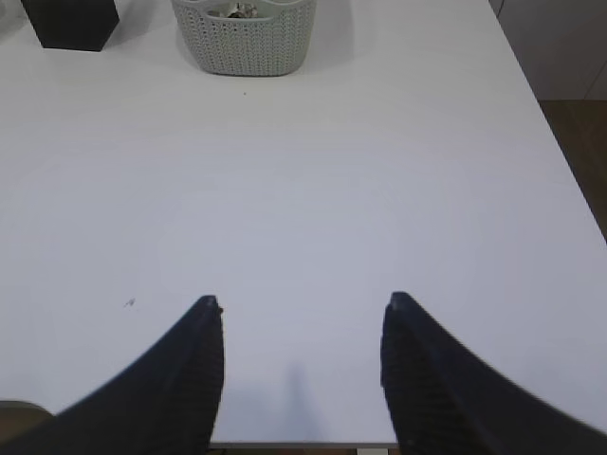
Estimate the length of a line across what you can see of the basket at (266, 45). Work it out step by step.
Physical span ≈ 13.4 cm
Edges: (184, 37), (309, 37)
Apparent span = 309 - 184 = 125 px
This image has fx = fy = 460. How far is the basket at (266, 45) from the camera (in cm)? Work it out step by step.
Distance = focal length * physical span / apparent span = 460 * 13.4 / 125 = 49.3 cm
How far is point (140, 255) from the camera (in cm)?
38.2
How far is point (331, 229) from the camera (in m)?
0.400
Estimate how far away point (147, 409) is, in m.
0.070
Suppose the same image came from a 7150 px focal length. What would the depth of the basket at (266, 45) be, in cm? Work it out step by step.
Distance = focal length * physical span / apparent span = 7150 * 13.4 / 125 = 766.5 cm
